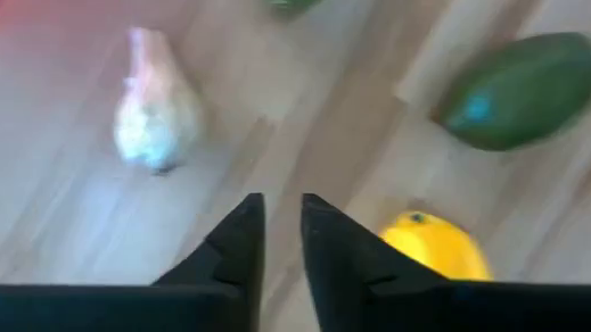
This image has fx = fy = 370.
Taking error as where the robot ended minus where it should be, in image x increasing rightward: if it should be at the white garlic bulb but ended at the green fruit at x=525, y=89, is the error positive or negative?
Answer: Positive
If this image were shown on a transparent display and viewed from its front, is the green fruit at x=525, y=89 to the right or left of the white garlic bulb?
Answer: Right
